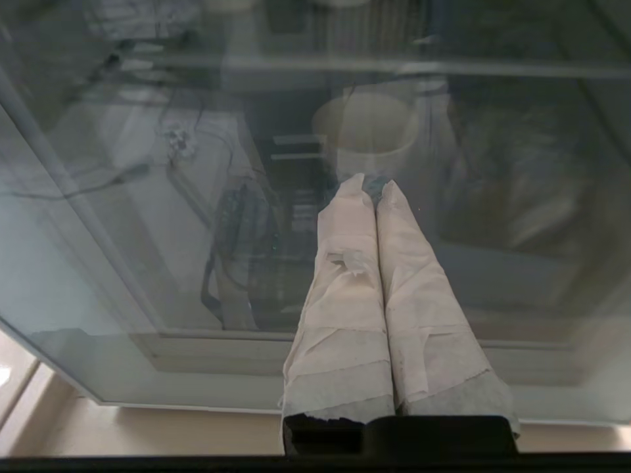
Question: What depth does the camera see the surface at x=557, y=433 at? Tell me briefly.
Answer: Looks like 11.5 inches.

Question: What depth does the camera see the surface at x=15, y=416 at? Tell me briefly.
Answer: Looks like 12.0 inches.

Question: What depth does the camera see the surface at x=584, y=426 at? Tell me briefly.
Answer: Looks like 11.5 inches.

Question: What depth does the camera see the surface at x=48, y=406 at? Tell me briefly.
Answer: Looks like 12.7 inches.

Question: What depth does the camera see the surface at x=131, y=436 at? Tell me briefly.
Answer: Looks like 12.4 inches.

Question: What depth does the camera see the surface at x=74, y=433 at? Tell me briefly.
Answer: Looks like 12.6 inches.

